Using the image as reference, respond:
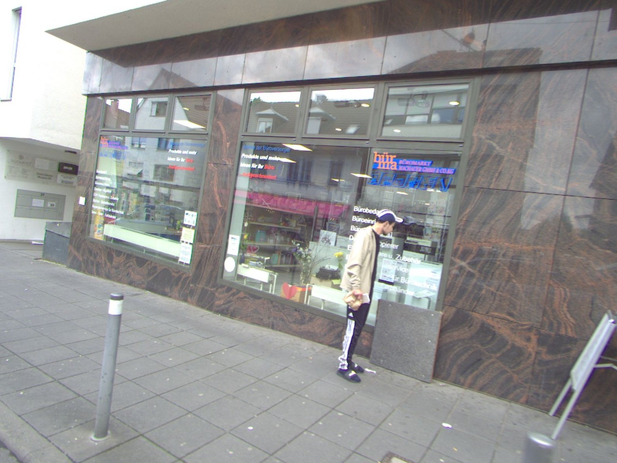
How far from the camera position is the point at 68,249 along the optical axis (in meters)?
8.56

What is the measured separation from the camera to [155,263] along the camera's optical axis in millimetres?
6666

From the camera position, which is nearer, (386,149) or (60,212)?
(386,149)

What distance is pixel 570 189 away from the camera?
11.1 ft

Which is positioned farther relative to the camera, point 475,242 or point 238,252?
point 238,252

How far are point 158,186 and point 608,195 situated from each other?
8.41 metres

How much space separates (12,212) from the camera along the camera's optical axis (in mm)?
11788

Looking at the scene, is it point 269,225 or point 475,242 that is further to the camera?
point 269,225

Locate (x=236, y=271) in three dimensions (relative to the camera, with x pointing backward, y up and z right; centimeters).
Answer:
(-595, -59, -111)

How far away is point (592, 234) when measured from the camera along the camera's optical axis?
128 inches

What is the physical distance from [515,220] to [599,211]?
26.0 inches

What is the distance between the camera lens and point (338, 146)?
478cm

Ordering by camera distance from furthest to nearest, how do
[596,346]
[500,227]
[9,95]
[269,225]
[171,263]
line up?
[9,95], [269,225], [171,263], [500,227], [596,346]

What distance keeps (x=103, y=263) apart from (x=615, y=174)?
798 cm

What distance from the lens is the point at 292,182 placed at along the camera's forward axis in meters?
12.7

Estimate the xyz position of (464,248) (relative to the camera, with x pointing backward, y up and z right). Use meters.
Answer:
(-3.86, -0.17, 1.60)

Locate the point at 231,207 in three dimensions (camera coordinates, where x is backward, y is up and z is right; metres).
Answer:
(-5.65, 0.34, -1.13)

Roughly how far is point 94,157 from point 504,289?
7810 mm

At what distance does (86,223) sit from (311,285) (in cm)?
502

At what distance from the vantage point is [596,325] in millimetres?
3191

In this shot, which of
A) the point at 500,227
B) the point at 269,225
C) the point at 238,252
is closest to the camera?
the point at 500,227

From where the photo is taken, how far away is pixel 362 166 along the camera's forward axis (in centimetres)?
1074

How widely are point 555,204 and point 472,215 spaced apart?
71 cm
